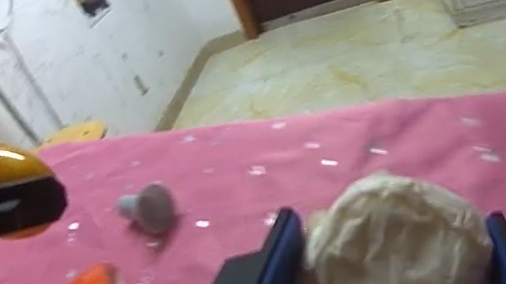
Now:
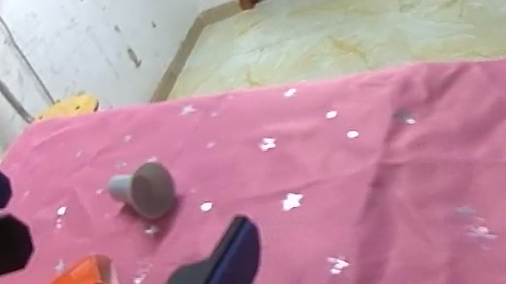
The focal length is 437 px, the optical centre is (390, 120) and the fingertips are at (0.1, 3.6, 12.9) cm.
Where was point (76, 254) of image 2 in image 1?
[88, 262]
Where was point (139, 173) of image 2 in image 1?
[144, 194]
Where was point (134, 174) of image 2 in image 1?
[140, 194]
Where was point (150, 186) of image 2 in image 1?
[154, 205]
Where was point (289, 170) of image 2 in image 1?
[275, 194]
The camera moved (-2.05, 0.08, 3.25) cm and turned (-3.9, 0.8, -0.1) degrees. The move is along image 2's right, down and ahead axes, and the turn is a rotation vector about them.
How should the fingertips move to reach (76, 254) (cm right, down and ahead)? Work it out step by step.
In image 1: (88, 262)
Lens distortion: too large to triangulate
Estimated depth ≈ 22.4 cm
Right of the camera ≈ -20.8 cm
Down from the camera ≈ 9.0 cm
From the fingertips = (right, down, depth) - fingertips = (-20.8, 9.0, 22.4) - (0.1, 3.6, 12.9) = (-20.9, 5.4, 9.5) cm
Between the fingers? no
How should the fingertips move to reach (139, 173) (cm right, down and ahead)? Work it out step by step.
In image 1: (144, 194)
Lens distortion: too large to triangulate
Estimated depth ≈ 22.3 cm
Right of the camera ≈ -14.7 cm
Down from the camera ≈ 3.1 cm
From the fingertips = (right, down, depth) - fingertips = (-14.7, 3.1, 22.3) - (0.1, 3.6, 12.9) = (-14.8, -0.5, 9.4) cm
Between the fingers? no
